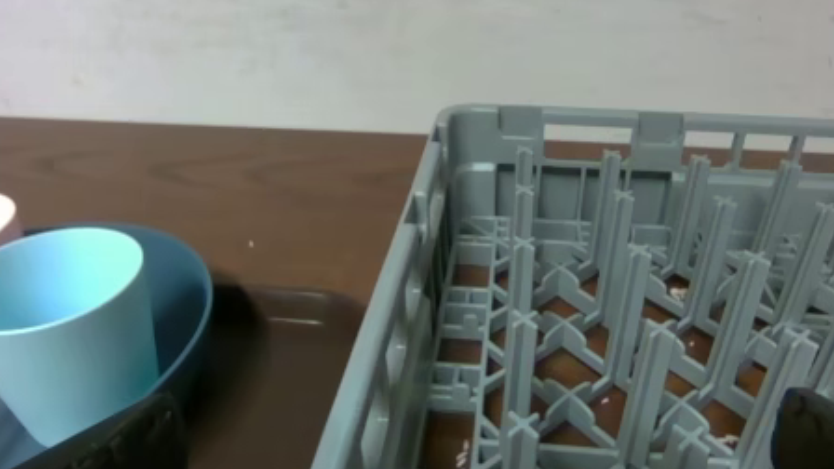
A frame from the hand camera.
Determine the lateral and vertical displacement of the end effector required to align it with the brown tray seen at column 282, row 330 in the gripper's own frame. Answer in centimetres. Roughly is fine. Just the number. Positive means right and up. -11, -14
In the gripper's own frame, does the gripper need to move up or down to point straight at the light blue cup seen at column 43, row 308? down
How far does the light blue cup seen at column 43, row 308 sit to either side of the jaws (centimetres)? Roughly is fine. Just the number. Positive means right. -20
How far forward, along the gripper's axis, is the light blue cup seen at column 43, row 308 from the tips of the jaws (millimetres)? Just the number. 165
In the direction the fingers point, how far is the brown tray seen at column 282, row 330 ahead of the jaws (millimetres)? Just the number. 229
